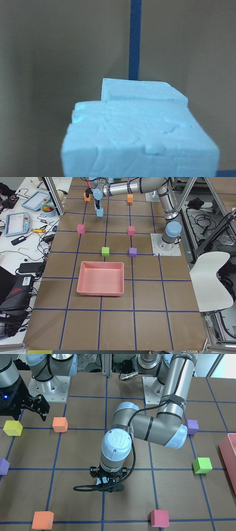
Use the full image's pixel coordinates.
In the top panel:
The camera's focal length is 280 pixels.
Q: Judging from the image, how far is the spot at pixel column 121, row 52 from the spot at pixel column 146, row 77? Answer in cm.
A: The distance is about 3.4 cm.
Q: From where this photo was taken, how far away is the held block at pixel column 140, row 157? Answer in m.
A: The depth is 0.118 m.
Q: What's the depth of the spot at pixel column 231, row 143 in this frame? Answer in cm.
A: The depth is 29.1 cm.
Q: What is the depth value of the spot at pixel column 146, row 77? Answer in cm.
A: Looks like 26.4 cm.
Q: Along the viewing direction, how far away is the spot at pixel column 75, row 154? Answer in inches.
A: Close to 4.5 in.
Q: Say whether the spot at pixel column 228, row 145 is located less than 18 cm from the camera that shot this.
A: No
